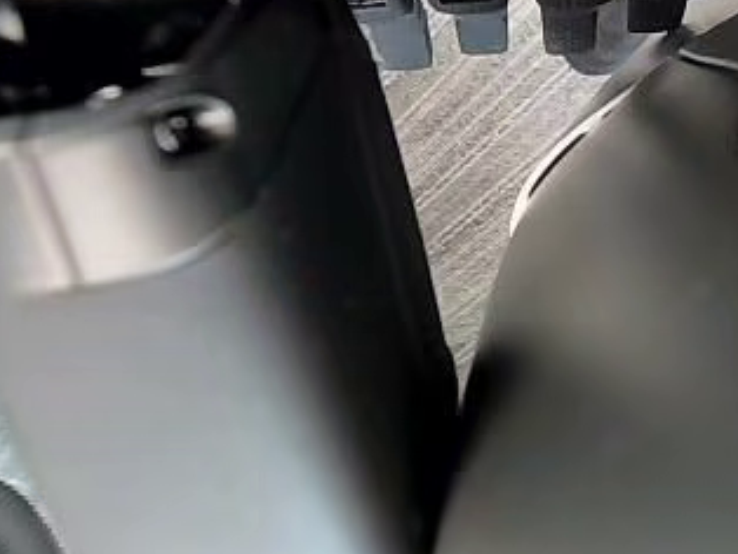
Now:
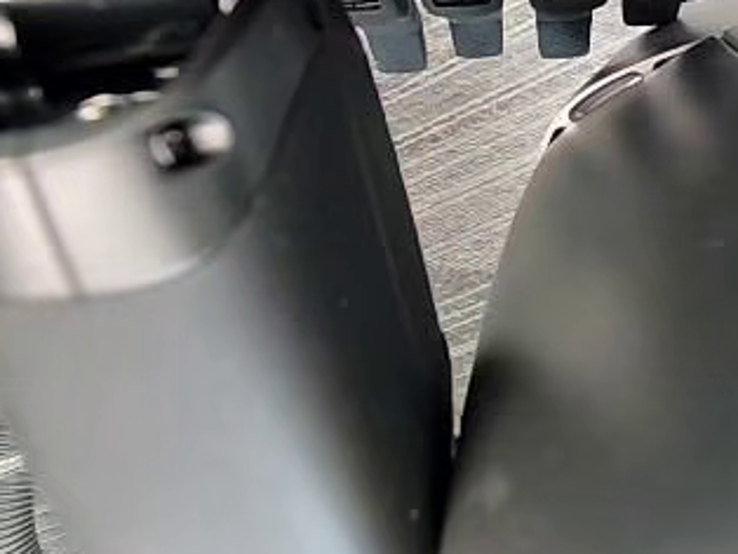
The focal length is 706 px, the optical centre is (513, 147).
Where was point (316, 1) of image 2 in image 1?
on the gripper
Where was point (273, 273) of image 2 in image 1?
on the gripper
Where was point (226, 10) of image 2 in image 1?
on the gripper
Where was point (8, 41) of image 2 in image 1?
on the gripper
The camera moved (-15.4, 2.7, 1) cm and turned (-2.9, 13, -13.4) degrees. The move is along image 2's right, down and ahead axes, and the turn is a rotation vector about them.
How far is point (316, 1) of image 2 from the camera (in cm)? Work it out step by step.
Same point in image 1: it moves with the camera, so can't triangulate
Depth ≈ 6.5 cm
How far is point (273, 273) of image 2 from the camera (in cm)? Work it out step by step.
Same point in image 1: it moves with the camera, so can't triangulate
Depth ≈ 5.0 cm
